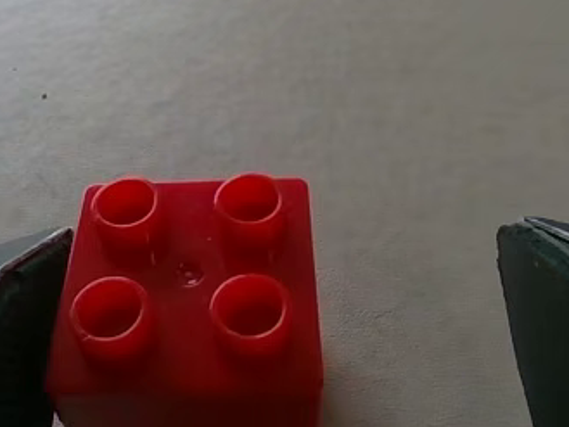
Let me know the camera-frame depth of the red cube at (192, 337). Approximately 8.0 centimeters.
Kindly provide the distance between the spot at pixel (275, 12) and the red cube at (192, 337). Approximately 12.9 centimeters.
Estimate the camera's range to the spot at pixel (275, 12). Approximately 18.7 centimeters.
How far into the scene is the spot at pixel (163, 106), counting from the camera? Approximately 16.3 centimeters.
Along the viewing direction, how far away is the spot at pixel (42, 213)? Approximately 14.0 centimeters.
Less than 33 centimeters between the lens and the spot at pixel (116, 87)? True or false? True.
